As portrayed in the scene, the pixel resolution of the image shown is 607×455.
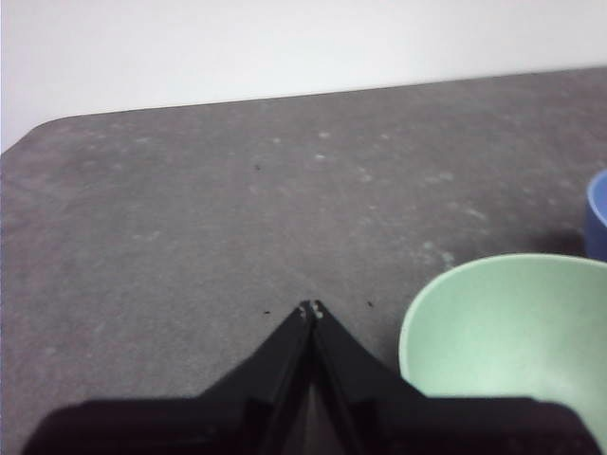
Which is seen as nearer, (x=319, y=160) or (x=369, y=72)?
(x=319, y=160)

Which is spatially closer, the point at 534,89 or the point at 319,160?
the point at 319,160

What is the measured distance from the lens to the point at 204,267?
35.8 cm

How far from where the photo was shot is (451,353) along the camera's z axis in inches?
8.78

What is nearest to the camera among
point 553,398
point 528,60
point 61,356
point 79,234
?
point 553,398

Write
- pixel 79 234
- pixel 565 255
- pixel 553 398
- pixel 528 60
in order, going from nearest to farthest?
pixel 553 398
pixel 565 255
pixel 79 234
pixel 528 60

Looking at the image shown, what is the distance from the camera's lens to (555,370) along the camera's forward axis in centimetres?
23.2

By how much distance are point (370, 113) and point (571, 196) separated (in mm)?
330

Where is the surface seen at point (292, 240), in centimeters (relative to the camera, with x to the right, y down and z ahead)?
(-1.6, 1.1, 38.5)

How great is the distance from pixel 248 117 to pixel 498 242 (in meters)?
0.451

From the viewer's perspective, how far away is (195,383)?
10.30 inches

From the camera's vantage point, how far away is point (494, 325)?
0.763 feet

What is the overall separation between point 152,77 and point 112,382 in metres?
0.597

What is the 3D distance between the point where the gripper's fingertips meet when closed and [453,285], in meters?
0.113

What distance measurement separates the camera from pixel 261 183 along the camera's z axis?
0.485m

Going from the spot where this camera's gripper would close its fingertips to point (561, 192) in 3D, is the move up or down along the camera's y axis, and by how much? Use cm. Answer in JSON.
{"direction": "up", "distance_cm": 6.2}

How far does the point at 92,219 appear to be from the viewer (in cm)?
43.7

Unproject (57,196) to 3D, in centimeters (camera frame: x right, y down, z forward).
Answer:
(-28.4, -3.5, 48.6)

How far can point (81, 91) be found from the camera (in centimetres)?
72.6

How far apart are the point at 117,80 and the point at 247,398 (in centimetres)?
78.5

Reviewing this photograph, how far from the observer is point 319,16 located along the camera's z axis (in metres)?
0.714

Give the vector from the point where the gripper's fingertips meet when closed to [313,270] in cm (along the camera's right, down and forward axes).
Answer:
(0.2, 0.8, 21.4)

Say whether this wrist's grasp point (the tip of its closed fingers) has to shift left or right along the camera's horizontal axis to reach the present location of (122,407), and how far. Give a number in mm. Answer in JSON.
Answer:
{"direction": "left", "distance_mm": 24}

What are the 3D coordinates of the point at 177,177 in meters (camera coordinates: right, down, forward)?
(-0.157, -0.060, 0.510)

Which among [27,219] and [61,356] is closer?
[61,356]

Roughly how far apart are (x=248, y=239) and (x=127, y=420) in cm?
33.8

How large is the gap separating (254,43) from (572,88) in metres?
0.530
